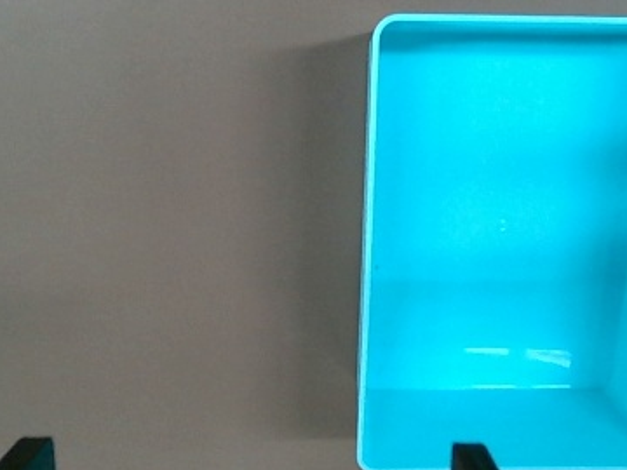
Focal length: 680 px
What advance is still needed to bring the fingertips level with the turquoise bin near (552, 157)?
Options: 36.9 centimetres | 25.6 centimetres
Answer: 36.9 centimetres
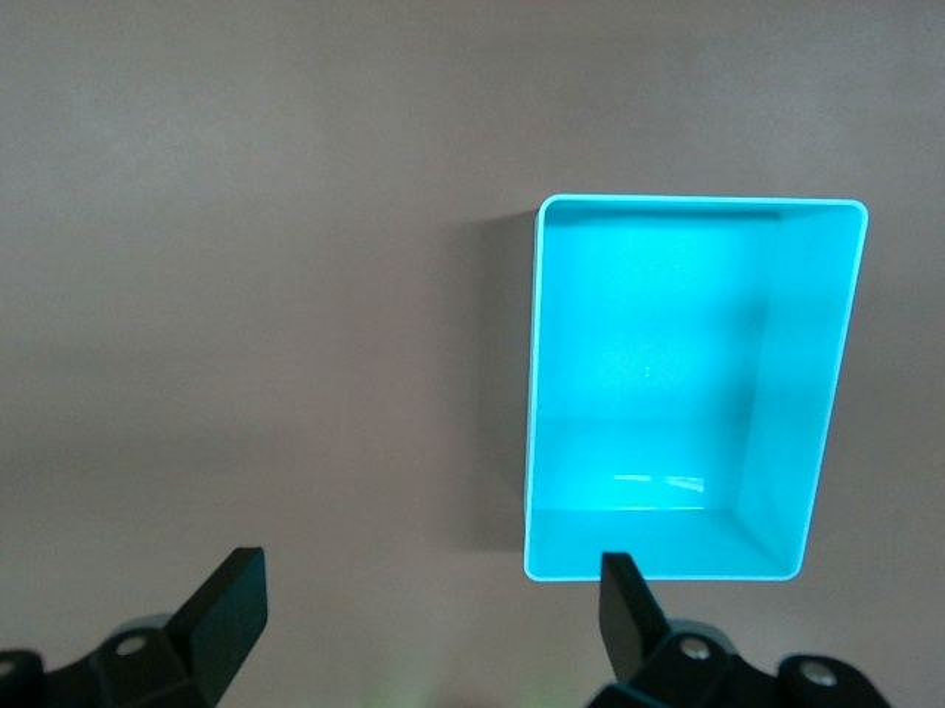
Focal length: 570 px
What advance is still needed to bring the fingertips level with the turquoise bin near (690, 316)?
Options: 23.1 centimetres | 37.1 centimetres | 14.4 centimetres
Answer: 37.1 centimetres
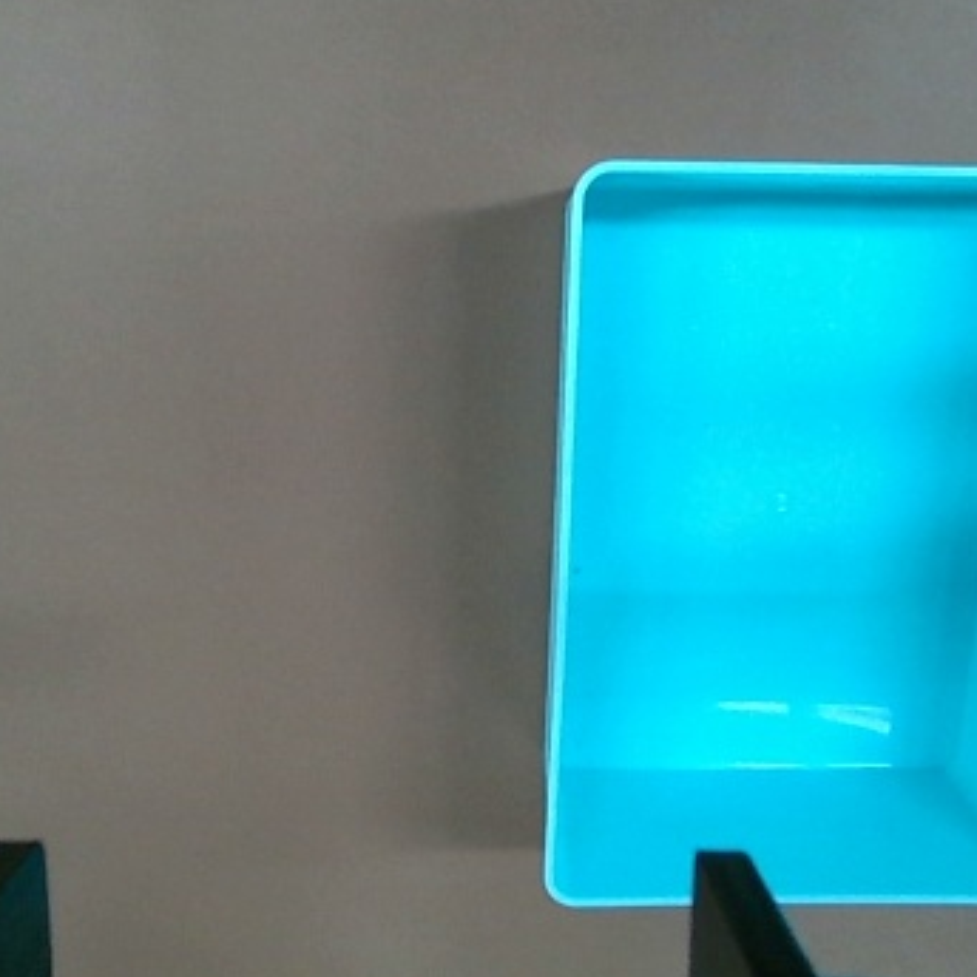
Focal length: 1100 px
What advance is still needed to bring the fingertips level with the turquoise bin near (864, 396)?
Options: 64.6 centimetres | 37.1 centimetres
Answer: 37.1 centimetres
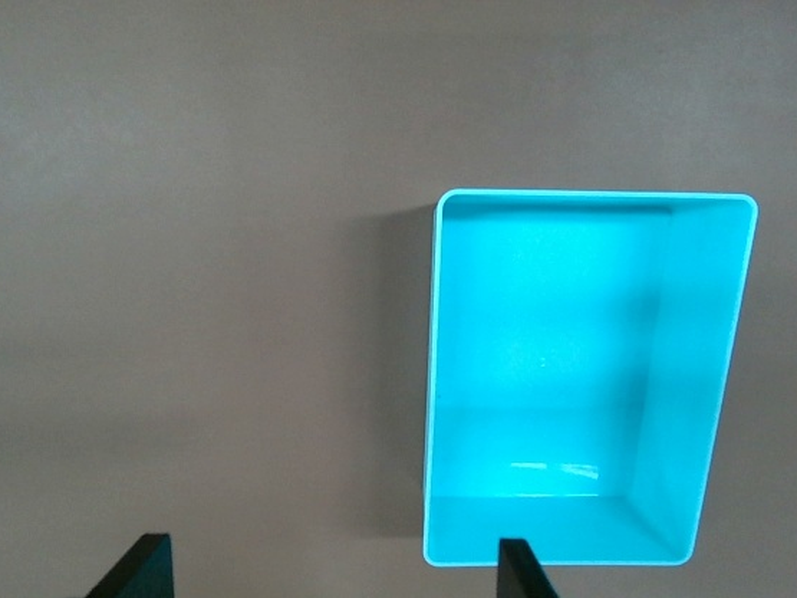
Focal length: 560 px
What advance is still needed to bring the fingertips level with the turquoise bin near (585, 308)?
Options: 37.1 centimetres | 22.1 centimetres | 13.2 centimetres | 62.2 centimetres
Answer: 37.1 centimetres
